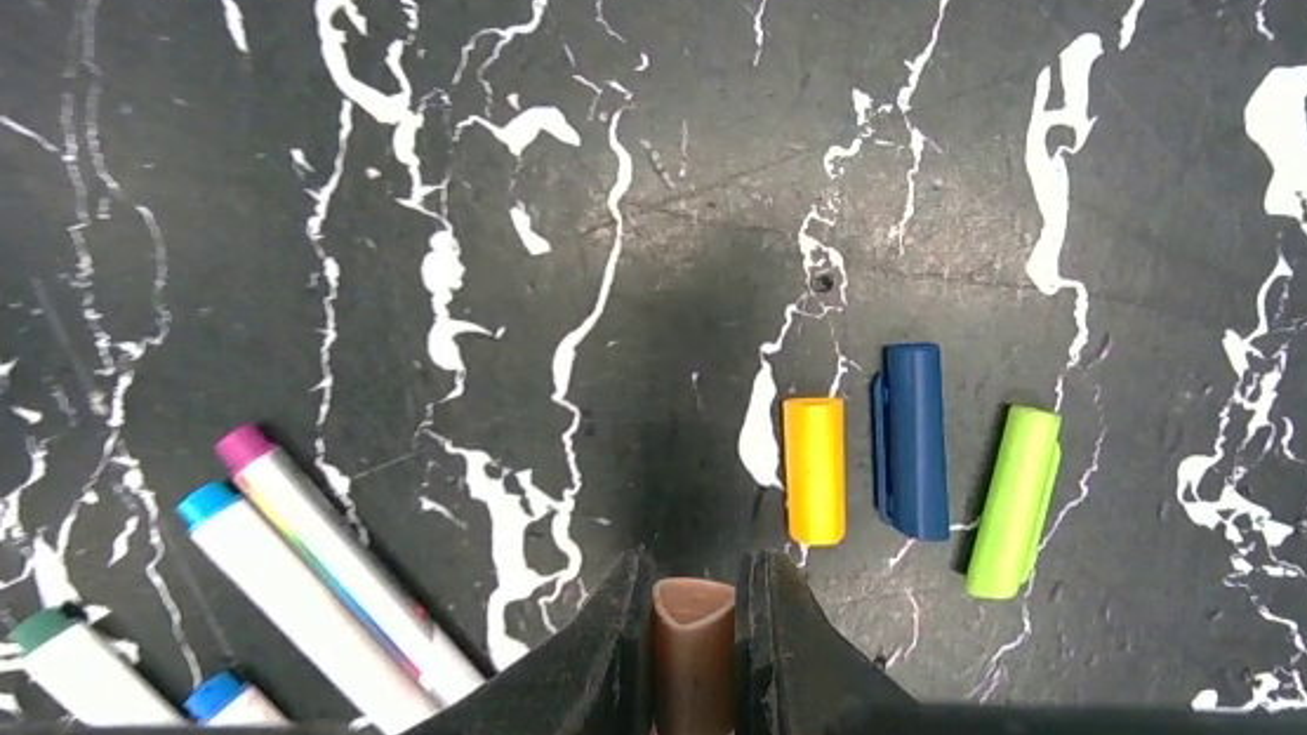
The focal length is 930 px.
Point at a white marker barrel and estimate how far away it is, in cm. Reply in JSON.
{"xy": [269, 477], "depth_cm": 19.0}
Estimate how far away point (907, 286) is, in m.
0.196
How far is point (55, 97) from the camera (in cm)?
18.3
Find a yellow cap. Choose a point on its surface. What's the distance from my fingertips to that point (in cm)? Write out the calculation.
Where the fingertips would meet: at (704, 568), depth ≈ 14.9 cm
Yellow cap: at (813, 418), depth ≈ 19.2 cm
Forward = object depth - fingertip depth = 19.2 - 14.9 = 4.3 cm
Right of the fingertips ≈ 2.0 cm
Down from the fingertips ≈ -2.6 cm
Distance = √(forward² + right² + down²) = √(4.3² + 2.0² + (-2.6)²) = 5.4 cm
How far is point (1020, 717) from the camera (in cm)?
3.4
